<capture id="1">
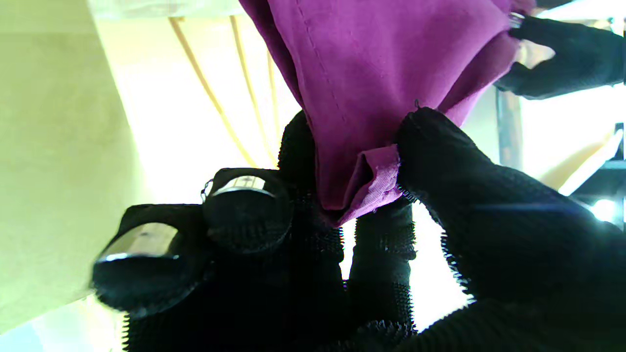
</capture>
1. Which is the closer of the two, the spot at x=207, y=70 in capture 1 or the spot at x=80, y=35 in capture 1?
the spot at x=80, y=35 in capture 1
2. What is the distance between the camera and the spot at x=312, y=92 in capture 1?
10.7 cm
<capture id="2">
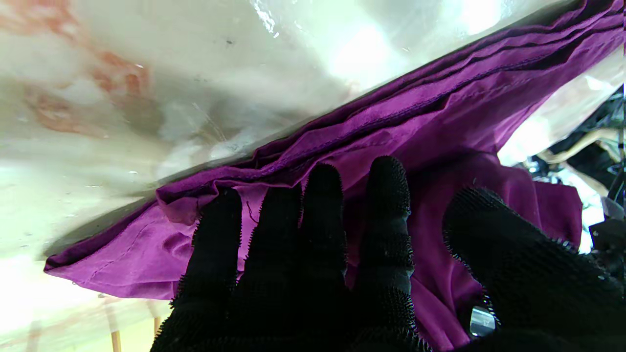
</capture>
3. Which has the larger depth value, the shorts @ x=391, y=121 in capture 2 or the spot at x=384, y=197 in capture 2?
the shorts @ x=391, y=121 in capture 2
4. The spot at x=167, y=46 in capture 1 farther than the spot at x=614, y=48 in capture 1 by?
16.9 cm
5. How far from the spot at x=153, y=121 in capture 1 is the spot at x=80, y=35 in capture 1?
27.4 cm
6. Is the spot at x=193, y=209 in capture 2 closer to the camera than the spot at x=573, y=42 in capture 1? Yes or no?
yes
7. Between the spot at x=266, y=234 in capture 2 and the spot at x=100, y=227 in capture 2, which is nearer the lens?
the spot at x=266, y=234 in capture 2
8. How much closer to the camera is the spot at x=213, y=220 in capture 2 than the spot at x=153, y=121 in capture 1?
32.5 cm
